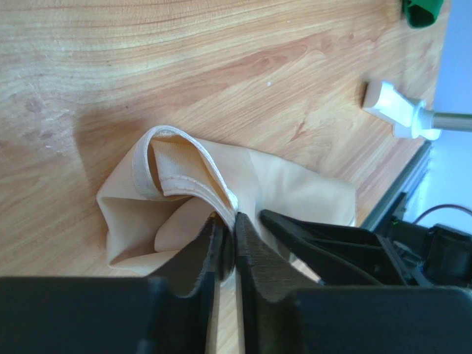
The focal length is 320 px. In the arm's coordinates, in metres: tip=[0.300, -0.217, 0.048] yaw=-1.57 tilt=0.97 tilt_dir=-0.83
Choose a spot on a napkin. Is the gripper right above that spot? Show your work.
Napkin: pixel (155, 213)
Where the gripper would land: (186, 204)
Gap right in the image: about -0.015 m
Gap up in the image: about -0.002 m
Image right, in the arm's axes = (cos(yaw), sin(yaw)) = (cos(-1.57), sin(-1.57)) = (0.001, -1.000)
Image up, in the arm's axes = (-sin(yaw), cos(yaw)) = (1.000, 0.001)
Move = gap right * image right + gap up * image up = -0.015 * (0.001, -1.000) + (-0.002) * (1.000, 0.001) = (-0.002, 0.015) m
New position = tip + move = (0.300, -0.217) + (-0.002, 0.015) = (0.298, -0.202) m
Length of the move = sqrt((-0.002)^2 + 0.015^2) = 0.015 m
Lined up (within 0.02 m)? 0.015 < 0.02, so yes
